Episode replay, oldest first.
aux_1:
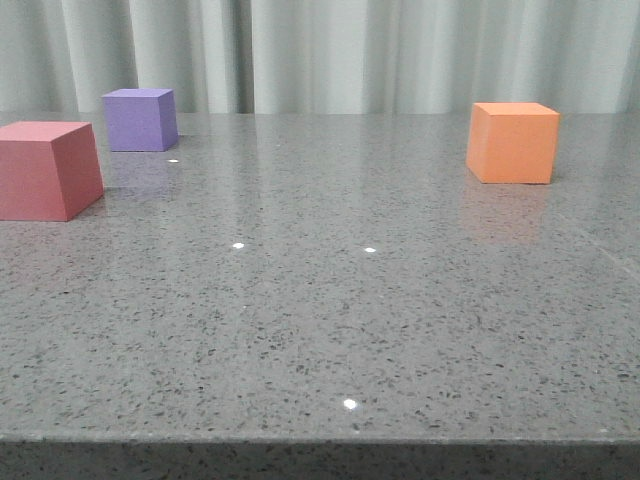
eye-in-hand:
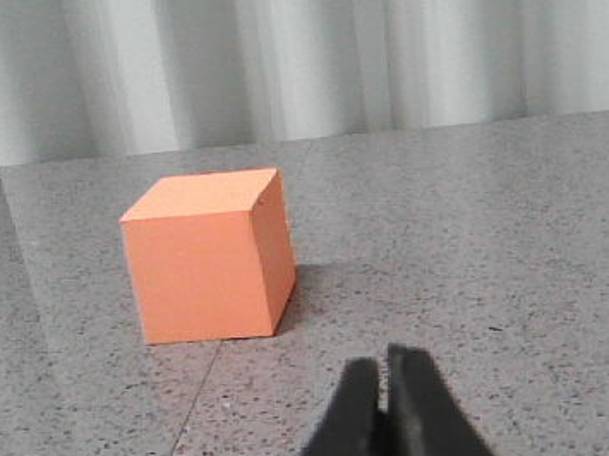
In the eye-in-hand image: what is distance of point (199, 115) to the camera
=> approx. 725 mm
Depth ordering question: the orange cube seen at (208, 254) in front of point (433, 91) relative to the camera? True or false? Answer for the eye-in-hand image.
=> true
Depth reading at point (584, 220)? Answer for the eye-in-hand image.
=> approx. 464 mm
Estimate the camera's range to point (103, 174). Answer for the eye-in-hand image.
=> approx. 694 mm
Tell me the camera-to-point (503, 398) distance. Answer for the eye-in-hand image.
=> approx. 314 mm
